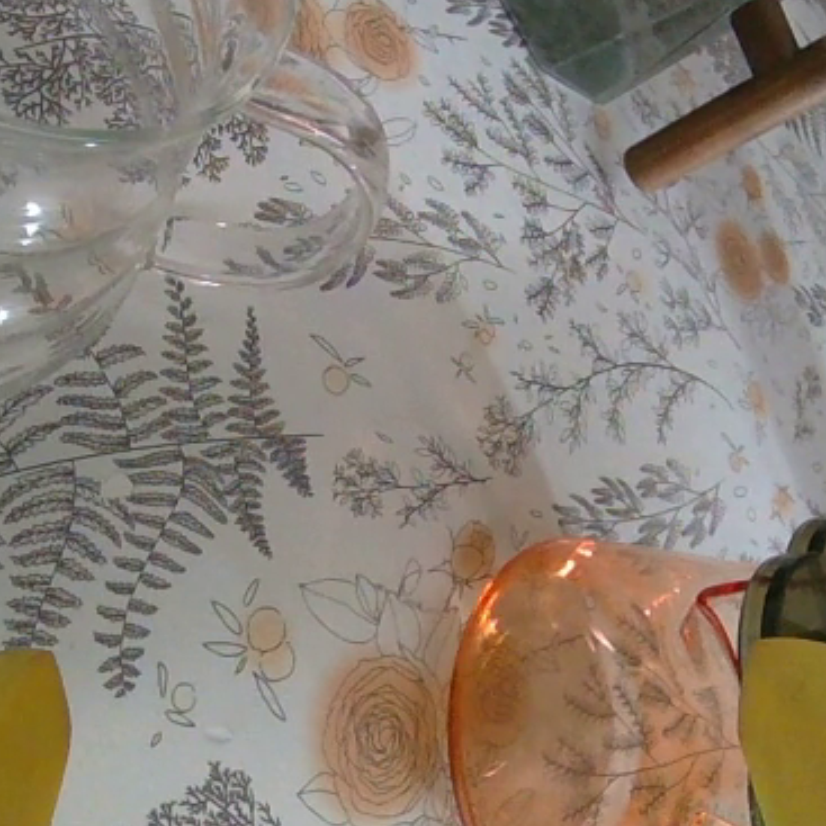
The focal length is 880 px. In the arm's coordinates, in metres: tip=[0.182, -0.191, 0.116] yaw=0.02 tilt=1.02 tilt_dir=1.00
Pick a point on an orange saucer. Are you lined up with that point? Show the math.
Orange saucer: at (606, 723)
Going straight down, the gripper lands at: (38, 682)
Gap right in the image ≈ 0.176 m
Gap up in the image ≈ -0.015 m
Image right, in the arm's axes = (cos(yaw), sin(yaw)) = (cos(0.02), sin(0.02)) = (1.000, 0.020)
Image up, in the arm's axes = (-sin(yaw), cos(yaw)) = (-0.020, 1.000)
Move = gap right · image right + gap up · image up = 0.176 · (1.000, 0.020) + (-0.015) · (-0.020, 1.000) = (0.176, -0.011) m
Target = tip + move = (0.182, -0.191) + (0.176, -0.011) = (0.358, -0.202) m
Distance to move = √(0.176² + (-0.011)²) = 0.176 m
Lined up (within 0.02 m)? 0.176 ≥ 0.02, so no
